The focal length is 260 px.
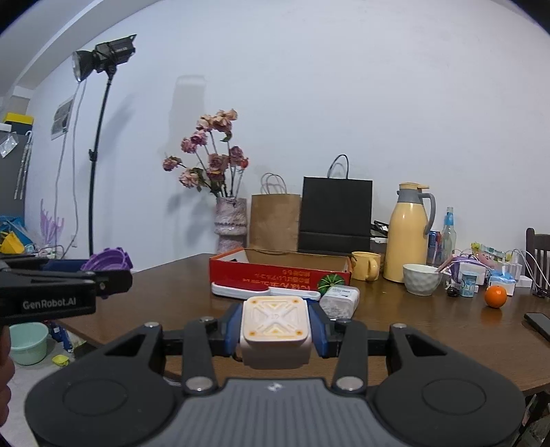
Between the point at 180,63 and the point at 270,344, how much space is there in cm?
152.0

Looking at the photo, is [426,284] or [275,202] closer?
[426,284]

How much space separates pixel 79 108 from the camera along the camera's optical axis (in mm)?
1308

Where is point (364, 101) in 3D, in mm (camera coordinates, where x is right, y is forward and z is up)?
(365, 887, 602)

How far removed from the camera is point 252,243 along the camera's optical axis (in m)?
1.015

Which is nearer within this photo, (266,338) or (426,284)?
(266,338)

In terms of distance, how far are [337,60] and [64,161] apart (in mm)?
1974

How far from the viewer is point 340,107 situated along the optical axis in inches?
36.06

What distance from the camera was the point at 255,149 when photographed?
1.024m

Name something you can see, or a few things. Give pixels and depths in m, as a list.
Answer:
- black paper bag [336, 215]: 0.869 m
- cream square block [274, 322]: 0.119 m
- yellow thermos jug [407, 234]: 0.694 m
- white bowl [422, 279]: 0.569 m
- yellow mug [365, 270]: 0.731 m
- red-topped white brush [242, 289]: 0.526 m

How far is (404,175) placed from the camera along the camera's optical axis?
88.8 cm

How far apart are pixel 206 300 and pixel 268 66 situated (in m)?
1.050

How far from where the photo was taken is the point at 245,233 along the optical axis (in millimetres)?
1005

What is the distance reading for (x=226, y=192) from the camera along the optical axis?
3.235ft

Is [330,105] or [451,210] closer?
[451,210]

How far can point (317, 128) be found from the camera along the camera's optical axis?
950 mm

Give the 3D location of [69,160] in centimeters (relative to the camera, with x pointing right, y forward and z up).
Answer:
(-155.2, 136.5, 65.7)

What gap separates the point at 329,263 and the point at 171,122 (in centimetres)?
103.5
